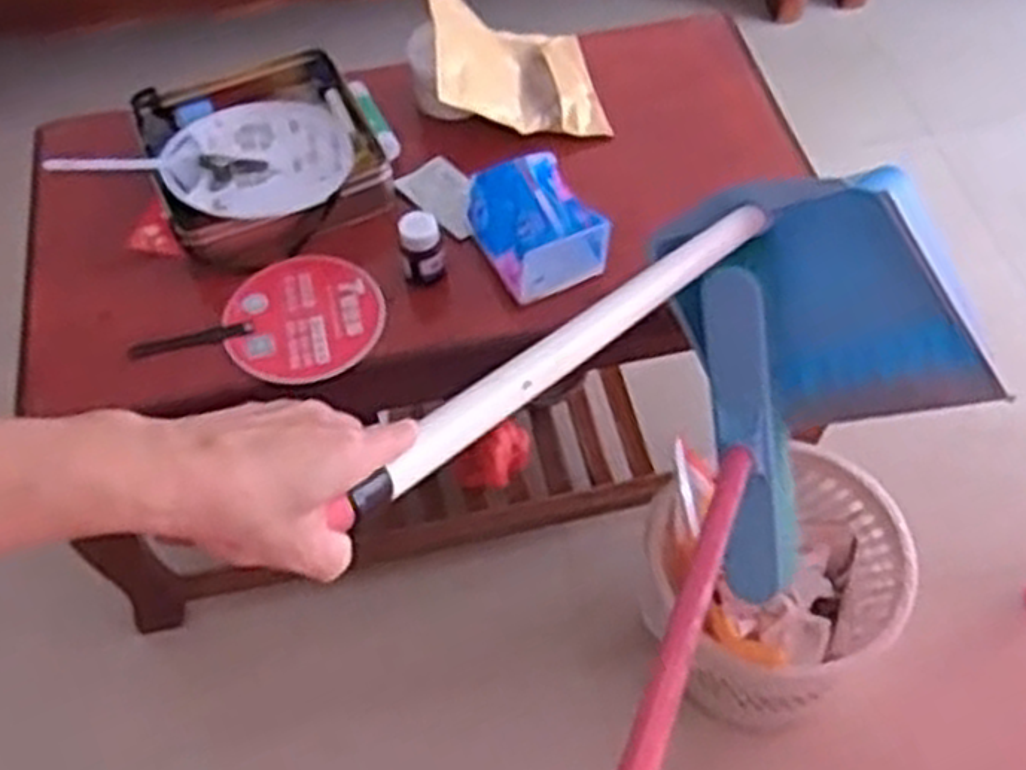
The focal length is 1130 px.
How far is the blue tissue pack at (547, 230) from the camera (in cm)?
115.3
